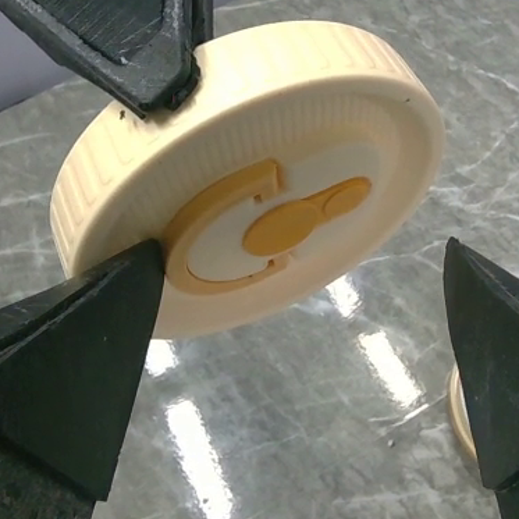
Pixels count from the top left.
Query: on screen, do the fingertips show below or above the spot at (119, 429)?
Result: above
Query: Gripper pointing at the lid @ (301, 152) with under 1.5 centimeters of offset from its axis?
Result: no
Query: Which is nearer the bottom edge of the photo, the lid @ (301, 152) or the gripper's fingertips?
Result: the gripper's fingertips
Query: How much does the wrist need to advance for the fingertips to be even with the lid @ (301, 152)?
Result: 1.4 centimeters
